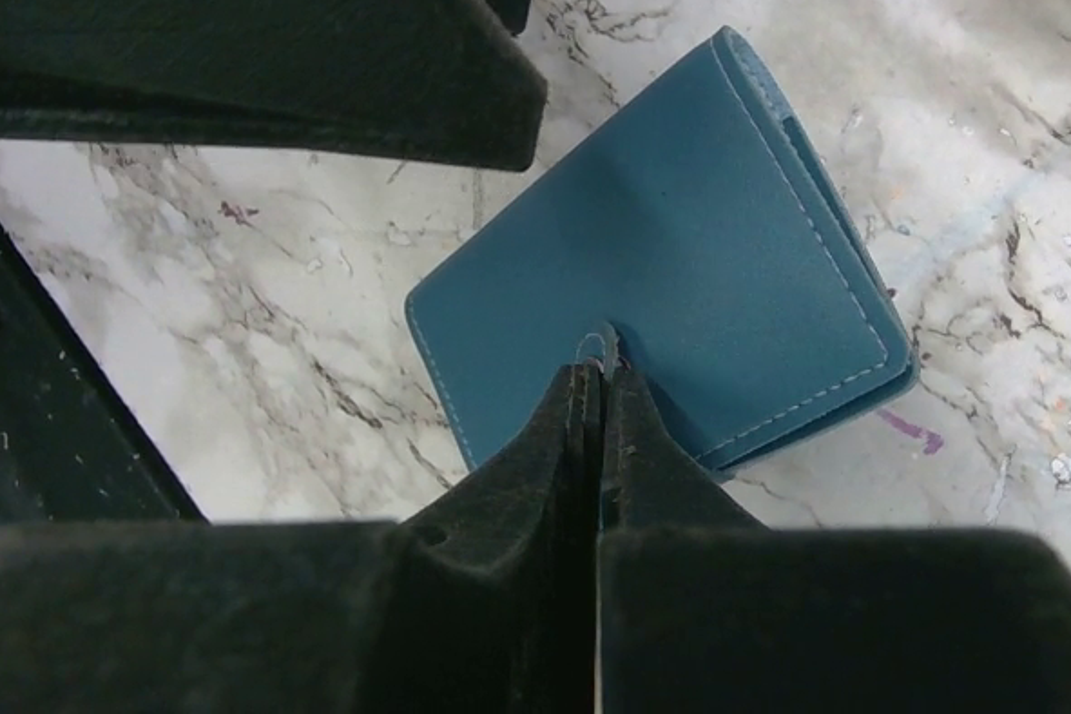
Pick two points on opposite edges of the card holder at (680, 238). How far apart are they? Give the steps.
Actual span ≈ 7.1 cm
Opposite edges: (566, 157), (722, 468)
Span in the image = √((722 - 566)² + (468 - 157)²) = 348 px
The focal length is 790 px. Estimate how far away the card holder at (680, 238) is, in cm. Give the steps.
Depth = focal length · actual span / span in the image = 790 · 7.1 / 348 = 16.1 cm
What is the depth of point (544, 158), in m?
0.226
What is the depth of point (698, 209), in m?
0.148
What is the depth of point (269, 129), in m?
0.092
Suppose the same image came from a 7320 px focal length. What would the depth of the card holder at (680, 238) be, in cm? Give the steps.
Depth = focal length · actual span / span in the image = 7320 · 7.1 / 348 = 149.3 cm
